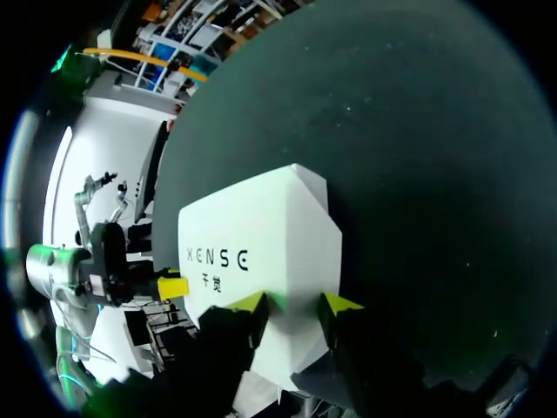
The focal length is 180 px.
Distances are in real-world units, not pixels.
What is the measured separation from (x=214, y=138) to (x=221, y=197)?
7.81 inches

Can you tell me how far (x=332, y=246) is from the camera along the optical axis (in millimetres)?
111

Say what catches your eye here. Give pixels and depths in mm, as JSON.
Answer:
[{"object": "box", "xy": [261, 226], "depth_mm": 110}]

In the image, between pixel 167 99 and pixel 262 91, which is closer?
pixel 262 91

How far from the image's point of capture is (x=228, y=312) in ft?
0.26

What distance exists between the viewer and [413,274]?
0.09 m

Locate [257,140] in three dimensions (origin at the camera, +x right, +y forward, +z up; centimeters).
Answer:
(-4.0, 19.6, 9.7)

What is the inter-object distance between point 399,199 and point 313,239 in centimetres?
6.3

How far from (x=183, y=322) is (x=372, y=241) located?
2680mm

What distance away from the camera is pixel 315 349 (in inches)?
3.99

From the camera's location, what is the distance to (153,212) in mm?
589

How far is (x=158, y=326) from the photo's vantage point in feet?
5.34

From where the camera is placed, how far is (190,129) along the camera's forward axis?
0.39m

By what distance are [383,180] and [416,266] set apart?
0.200 feet

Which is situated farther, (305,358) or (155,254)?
(155,254)

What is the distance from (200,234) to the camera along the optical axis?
160mm

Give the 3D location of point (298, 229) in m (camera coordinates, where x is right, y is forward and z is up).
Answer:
(0.004, 0.101, -0.003)

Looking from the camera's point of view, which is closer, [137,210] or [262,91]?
[262,91]
